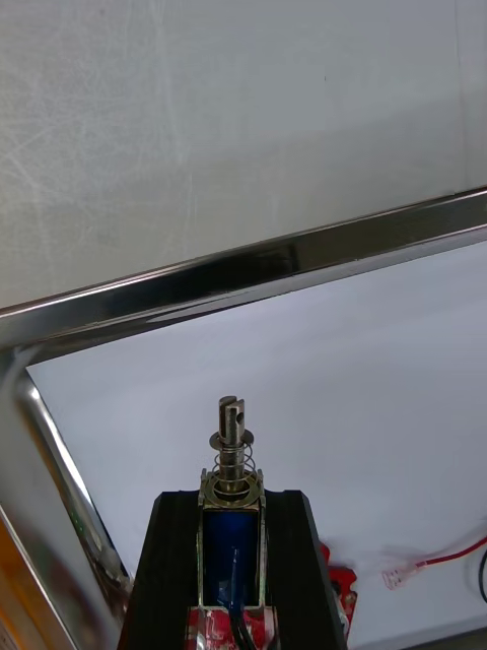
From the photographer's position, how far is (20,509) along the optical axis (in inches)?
5.83

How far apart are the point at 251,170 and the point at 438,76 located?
0.071 meters

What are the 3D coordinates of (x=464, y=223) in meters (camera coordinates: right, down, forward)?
(0.068, -0.027, 0.117)

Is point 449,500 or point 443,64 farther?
point 449,500

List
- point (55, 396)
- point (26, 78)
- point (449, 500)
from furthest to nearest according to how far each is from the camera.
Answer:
point (449, 500), point (55, 396), point (26, 78)

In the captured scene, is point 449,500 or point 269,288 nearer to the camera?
point 269,288

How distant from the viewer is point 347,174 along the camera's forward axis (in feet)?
0.463

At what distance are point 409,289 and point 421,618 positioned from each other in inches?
7.06

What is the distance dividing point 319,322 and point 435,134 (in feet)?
0.257

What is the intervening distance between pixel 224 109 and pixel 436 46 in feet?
0.243

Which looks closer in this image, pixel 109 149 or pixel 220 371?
pixel 109 149

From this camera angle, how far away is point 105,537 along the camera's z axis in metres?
0.176

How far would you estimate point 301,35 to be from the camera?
0.128 m

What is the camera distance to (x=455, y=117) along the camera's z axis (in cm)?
13.9

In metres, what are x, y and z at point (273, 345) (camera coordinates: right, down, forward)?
(0.015, 0.012, 0.155)

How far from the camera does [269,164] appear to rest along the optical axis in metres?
0.138

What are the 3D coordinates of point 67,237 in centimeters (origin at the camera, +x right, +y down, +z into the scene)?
(-5.9, -2.8, 14.1)

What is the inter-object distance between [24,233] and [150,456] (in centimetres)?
9.9

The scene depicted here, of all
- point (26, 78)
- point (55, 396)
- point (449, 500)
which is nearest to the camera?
point (26, 78)

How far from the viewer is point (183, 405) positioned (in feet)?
0.524

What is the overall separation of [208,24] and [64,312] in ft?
0.331

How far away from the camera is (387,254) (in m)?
0.119

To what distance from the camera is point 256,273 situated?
11.7 cm
